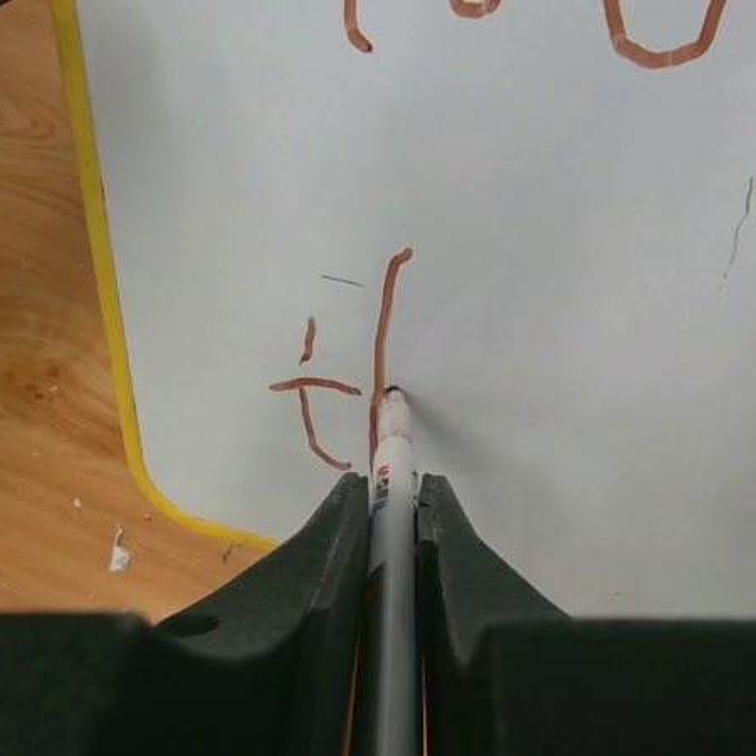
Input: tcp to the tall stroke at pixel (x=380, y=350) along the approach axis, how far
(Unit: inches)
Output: Roughly 2.0 inches.
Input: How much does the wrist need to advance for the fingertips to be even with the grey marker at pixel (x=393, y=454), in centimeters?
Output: Roughly 0.9 centimeters.
